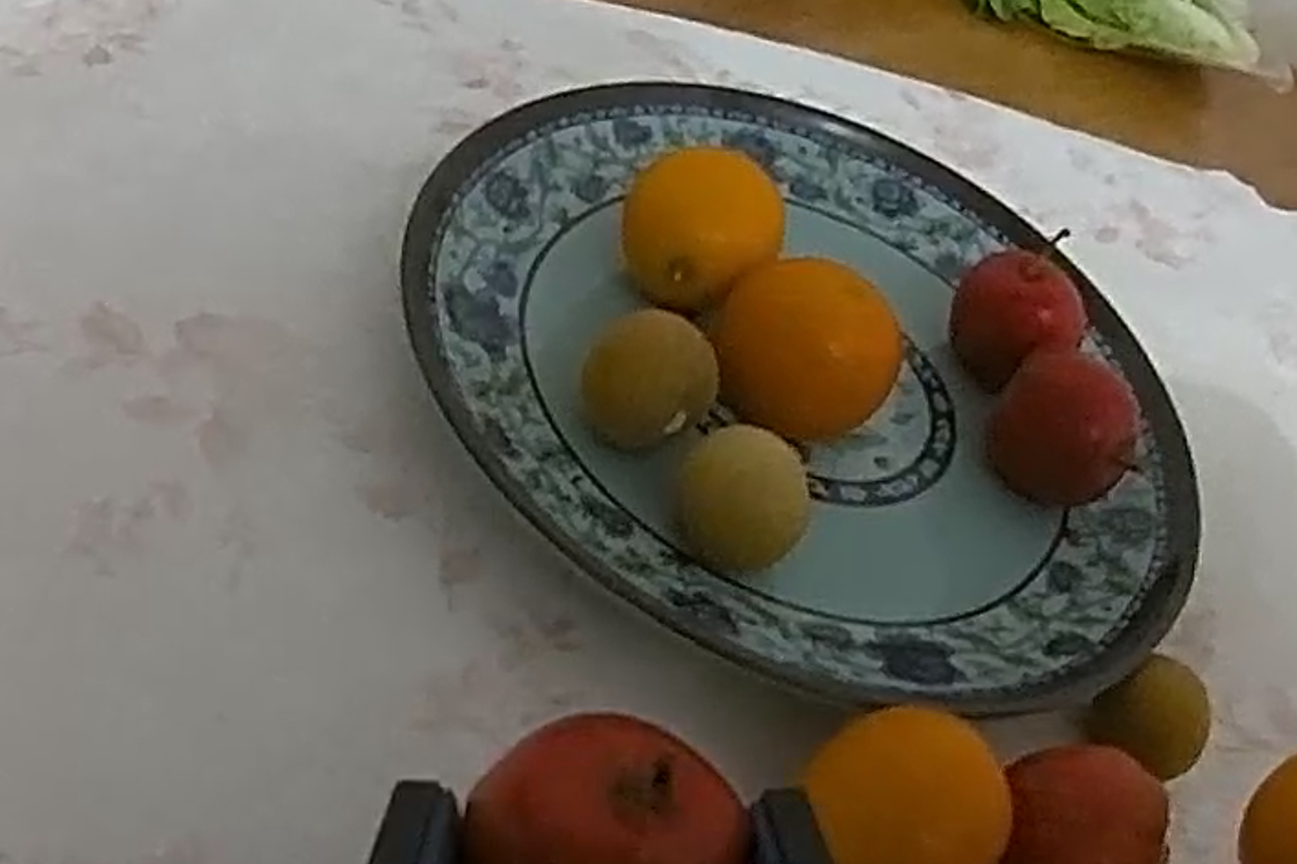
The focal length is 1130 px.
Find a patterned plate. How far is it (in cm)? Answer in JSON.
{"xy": [936, 587], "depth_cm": 20.4}
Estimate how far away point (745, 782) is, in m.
0.175
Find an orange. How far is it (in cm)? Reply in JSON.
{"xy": [804, 340], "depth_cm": 20.0}
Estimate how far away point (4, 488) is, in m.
0.172
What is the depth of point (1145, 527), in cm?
21.8
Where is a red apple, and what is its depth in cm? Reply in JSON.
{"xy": [600, 835], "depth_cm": 10.6}
